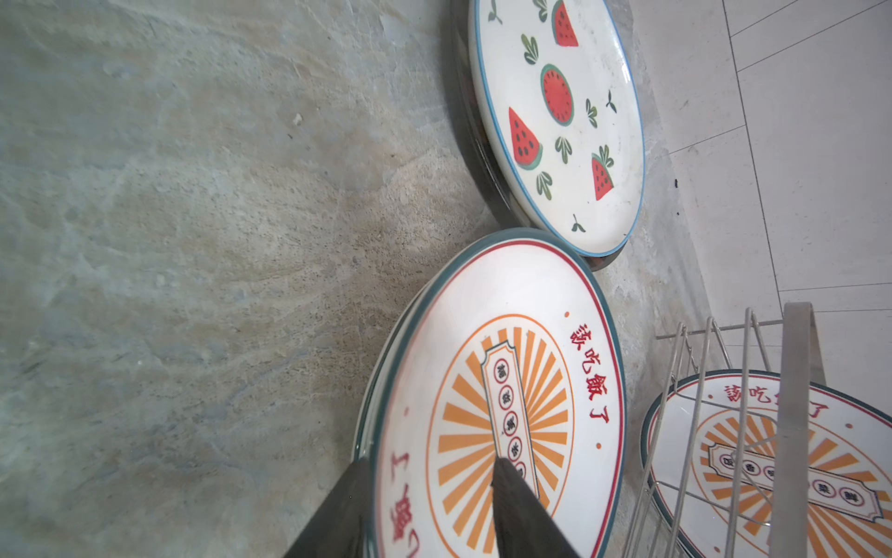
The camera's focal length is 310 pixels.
If the plate at x=553, y=78 were picked up and set down at the dish rack at x=788, y=506, it would have traveled across the image to the right.
The vertical direction in the picture that takes the dish rack at x=788, y=506 to the plate at x=553, y=78 is up.
